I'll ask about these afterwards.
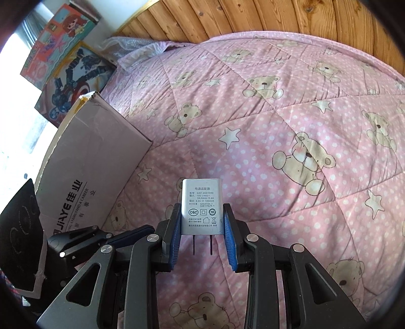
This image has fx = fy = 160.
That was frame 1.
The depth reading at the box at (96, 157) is 166 millimetres.
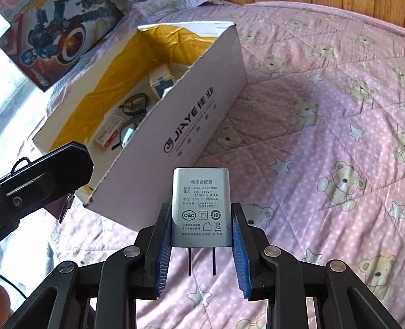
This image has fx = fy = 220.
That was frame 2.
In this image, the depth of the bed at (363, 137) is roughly 254 millimetres.
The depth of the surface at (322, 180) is 247 millimetres.
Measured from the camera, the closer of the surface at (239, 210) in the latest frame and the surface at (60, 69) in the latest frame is the surface at (239, 210) in the latest frame.
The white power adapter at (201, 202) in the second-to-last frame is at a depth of 109 millimetres.
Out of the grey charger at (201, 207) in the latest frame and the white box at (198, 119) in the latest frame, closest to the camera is the grey charger.
